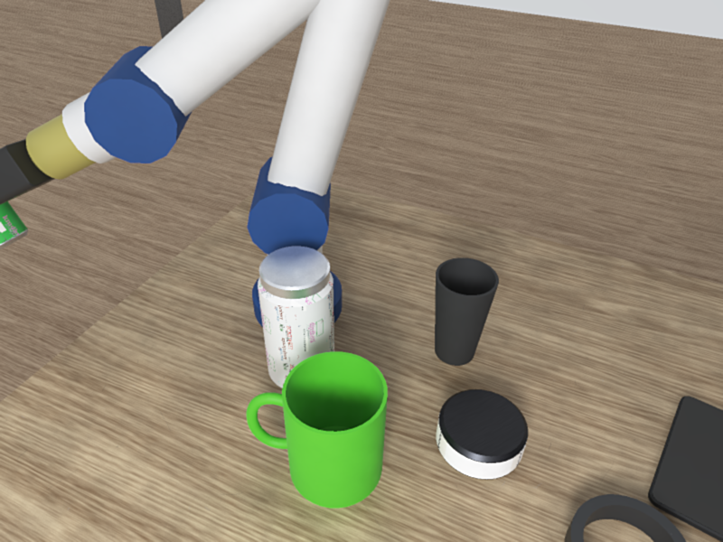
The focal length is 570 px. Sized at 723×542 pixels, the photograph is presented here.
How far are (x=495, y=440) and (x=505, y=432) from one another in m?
0.01

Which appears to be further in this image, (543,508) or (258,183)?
(258,183)

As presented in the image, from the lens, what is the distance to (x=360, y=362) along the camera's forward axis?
51.2 centimetres

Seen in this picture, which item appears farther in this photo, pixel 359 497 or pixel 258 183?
pixel 258 183

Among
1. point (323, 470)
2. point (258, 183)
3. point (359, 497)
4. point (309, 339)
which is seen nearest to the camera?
point (323, 470)

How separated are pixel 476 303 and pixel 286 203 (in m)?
0.22

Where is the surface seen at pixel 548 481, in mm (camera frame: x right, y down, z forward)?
(175, 197, 540)

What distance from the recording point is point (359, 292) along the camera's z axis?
0.75 meters

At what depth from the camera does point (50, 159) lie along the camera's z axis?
562 millimetres

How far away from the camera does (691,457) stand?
1.815ft

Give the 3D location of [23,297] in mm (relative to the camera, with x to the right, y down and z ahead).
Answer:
(-1025, 81, 1740)

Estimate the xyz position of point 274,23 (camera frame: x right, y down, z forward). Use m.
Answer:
(-0.073, -0.209, 0.484)

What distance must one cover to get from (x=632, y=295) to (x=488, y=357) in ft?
0.77

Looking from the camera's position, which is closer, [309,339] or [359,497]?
[359,497]

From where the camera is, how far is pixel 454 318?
600 mm

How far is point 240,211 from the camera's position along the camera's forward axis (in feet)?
2.93

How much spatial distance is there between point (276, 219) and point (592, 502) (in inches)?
15.40

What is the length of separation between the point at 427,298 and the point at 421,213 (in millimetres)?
201

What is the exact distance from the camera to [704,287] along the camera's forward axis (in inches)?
30.21

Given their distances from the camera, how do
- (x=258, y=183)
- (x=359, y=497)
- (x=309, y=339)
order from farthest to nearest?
(x=258, y=183)
(x=309, y=339)
(x=359, y=497)

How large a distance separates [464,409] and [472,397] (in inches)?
0.74

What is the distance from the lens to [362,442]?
465mm

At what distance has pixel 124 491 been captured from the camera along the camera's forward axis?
0.52m
